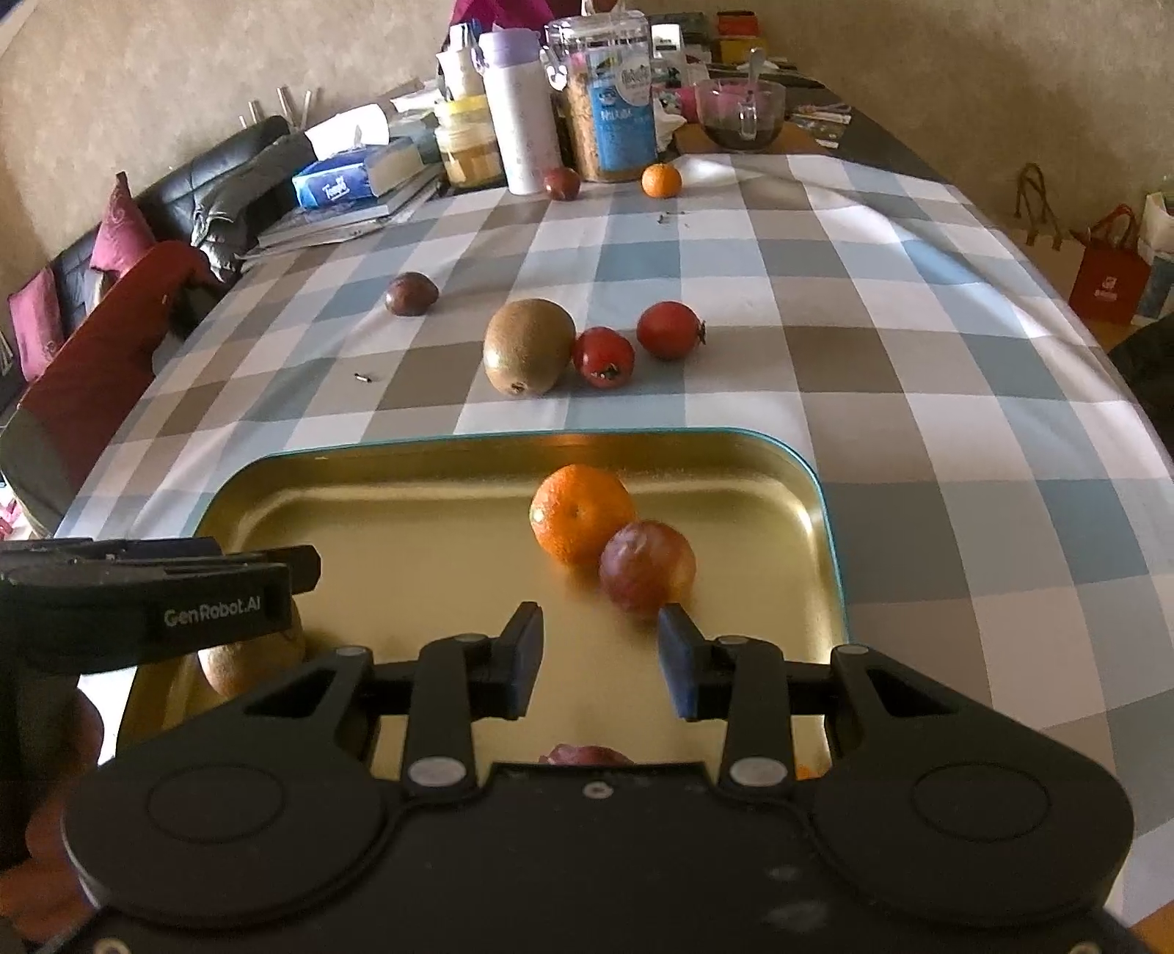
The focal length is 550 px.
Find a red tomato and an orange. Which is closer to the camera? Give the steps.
Red tomato: pixel (605, 356), depth ≈ 28.4 cm
Orange: pixel (580, 505), depth ≈ 21.3 cm
Compare the depths: 21.3 < 28.4
Answer: orange
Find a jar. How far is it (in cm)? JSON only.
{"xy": [605, 51], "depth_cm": 40.3}
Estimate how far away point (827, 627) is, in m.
0.190
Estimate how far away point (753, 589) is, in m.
0.212
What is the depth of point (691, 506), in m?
0.241
